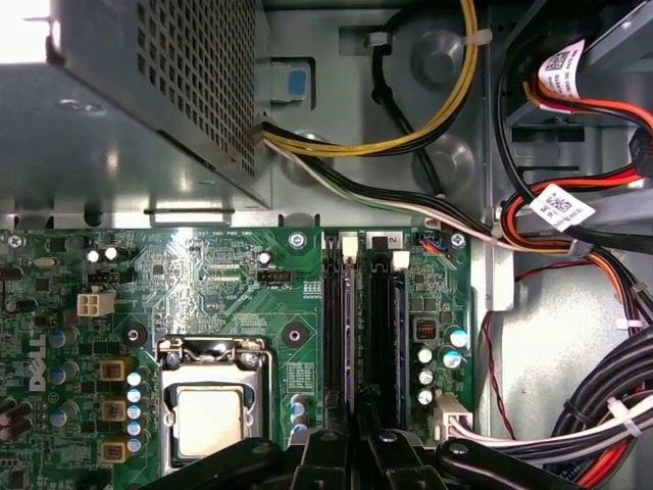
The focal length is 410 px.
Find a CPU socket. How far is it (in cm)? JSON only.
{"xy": [214, 378], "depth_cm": 18.0}
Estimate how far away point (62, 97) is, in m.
0.055
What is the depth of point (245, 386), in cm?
18.0
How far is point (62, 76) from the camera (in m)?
0.048
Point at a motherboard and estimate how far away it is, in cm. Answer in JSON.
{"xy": [157, 347], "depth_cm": 18.1}
